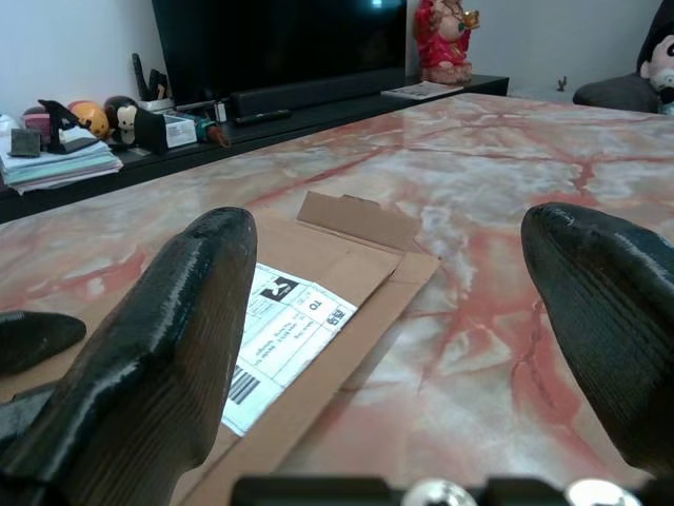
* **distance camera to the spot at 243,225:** 93 mm
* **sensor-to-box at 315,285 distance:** 272 mm
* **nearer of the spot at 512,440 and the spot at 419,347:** the spot at 512,440
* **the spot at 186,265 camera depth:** 67 mm
